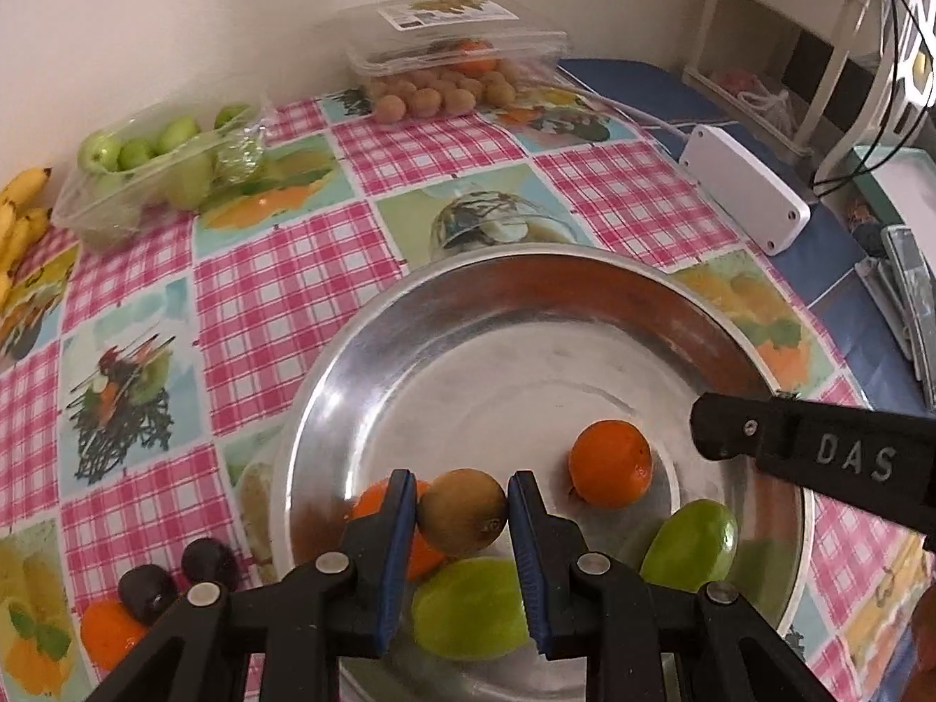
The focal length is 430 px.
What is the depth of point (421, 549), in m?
0.141
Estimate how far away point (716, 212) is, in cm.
28.3
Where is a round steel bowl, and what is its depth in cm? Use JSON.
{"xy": [422, 324], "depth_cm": 20.2}
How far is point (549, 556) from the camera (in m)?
0.080
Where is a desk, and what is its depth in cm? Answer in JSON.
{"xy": [240, 289], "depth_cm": 23.2}
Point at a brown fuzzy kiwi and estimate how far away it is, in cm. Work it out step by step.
Location: (462, 511)
Edge pixels: (429, 488), (497, 537)
Size in pixels = √((497 − 429)² + (537 − 488)²) = 84 px
Real size ≈ 2.4 cm
Distance from the camera = focal length × real size ÷ size in pixels = 430 × 2.4 ÷ 84 = 12.3 cm
